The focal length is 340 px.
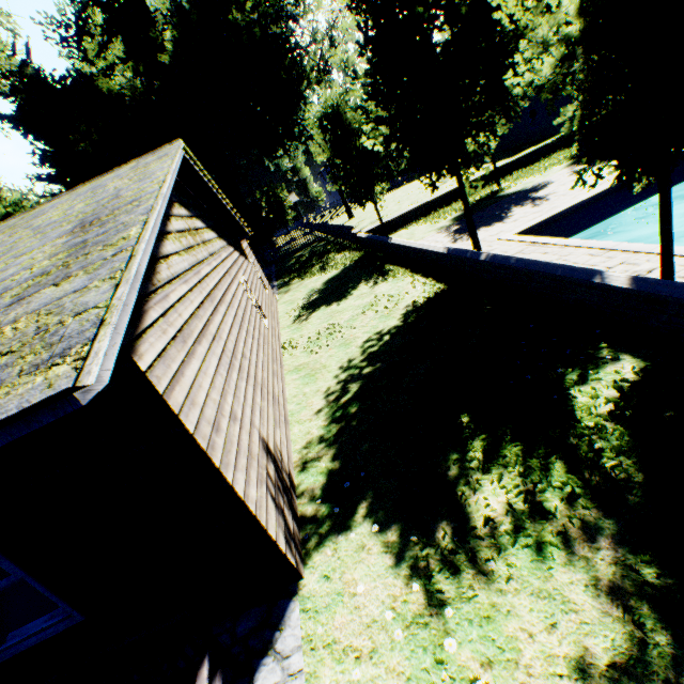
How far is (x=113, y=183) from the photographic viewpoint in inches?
214

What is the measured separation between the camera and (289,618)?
3715mm

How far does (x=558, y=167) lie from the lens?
17.4 metres

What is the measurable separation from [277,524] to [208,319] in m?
3.06

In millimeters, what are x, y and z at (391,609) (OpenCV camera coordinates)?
(491, 2645, 3379)

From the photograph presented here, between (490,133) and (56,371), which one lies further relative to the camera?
(490,133)

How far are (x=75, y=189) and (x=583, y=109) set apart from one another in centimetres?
871

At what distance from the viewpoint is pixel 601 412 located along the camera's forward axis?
4309 millimetres

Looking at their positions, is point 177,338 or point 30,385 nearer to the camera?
point 30,385

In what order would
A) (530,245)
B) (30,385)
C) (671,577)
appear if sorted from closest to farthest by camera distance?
(30,385) < (671,577) < (530,245)

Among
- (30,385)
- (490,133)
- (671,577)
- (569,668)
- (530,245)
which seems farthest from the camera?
(530,245)

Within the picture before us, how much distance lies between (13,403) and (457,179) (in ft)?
35.6

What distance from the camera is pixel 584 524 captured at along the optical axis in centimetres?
333

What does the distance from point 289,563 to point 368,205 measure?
148 feet

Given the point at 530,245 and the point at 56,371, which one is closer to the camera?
the point at 56,371

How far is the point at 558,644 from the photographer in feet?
8.82

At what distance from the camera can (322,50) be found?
29.2 meters

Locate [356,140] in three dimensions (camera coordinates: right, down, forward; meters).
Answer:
(0.66, -9.15, 15.53)

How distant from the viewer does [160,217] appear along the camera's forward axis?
11.5ft

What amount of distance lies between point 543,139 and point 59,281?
121ft

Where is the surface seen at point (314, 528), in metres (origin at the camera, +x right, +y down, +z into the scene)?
(-0.37, 2.50, 4.59)

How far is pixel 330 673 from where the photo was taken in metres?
3.14

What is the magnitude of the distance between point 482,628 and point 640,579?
4.38 ft
